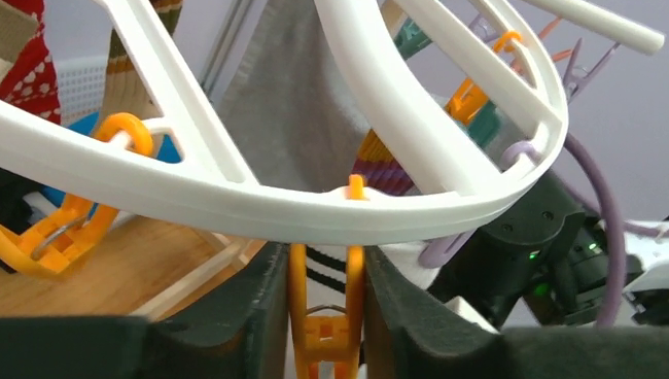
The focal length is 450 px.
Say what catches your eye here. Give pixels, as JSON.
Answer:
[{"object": "orange clip", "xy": [327, 320]}]

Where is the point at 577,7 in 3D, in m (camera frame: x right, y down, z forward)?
(0.200, -0.150, 0.365)

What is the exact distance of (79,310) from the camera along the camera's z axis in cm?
51.4

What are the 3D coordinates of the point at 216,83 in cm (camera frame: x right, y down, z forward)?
(-27.1, -24.3, 101.8)

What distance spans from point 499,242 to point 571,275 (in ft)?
0.292

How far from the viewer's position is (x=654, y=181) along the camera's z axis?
677mm

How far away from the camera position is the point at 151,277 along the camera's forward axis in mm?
594

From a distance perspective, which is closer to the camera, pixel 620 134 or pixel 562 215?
pixel 562 215

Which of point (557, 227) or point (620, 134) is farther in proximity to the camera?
point (620, 134)

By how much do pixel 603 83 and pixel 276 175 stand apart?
50.4 centimetres

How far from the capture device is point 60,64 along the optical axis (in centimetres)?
65.3

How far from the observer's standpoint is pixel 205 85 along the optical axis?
1.025 meters

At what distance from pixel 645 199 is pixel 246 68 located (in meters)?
0.635

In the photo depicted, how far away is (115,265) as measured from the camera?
0.580m

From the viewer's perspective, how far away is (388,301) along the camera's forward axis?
0.298 ft

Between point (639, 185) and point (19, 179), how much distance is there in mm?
830

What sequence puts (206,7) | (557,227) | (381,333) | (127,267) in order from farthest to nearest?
(206,7), (127,267), (557,227), (381,333)

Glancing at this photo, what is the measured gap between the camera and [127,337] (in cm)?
3.5
